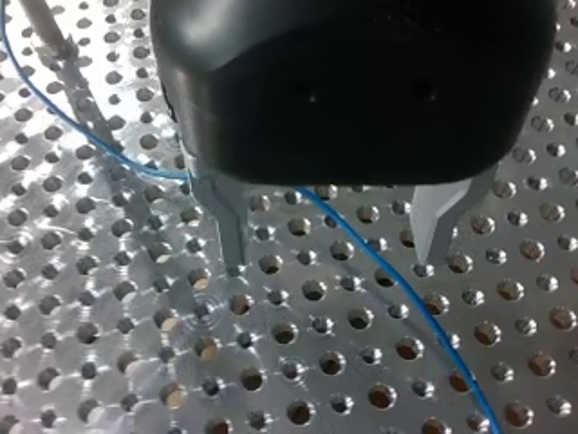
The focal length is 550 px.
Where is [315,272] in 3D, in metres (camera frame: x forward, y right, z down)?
(0.212, 0.010, 0.021)

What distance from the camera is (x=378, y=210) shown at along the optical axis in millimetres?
223

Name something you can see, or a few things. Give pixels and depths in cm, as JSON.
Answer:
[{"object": "perforated metal table", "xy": [82, 360], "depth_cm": 20.0}]

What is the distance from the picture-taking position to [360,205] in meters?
0.225

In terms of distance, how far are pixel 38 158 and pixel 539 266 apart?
0.703 feet

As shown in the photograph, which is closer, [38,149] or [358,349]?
[358,349]

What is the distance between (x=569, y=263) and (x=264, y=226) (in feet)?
0.387

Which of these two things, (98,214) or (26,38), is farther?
(26,38)

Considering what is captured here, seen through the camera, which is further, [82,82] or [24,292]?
[82,82]

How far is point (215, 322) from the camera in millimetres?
204

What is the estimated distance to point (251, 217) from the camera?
225 mm

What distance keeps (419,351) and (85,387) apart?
12.0 cm

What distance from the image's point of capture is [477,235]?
215 millimetres

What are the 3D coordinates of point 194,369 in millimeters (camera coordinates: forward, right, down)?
(195, -34, 55)

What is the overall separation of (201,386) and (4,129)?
15.5cm

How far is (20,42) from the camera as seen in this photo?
284 mm

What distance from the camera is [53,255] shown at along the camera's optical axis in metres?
0.222

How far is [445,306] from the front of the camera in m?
0.203
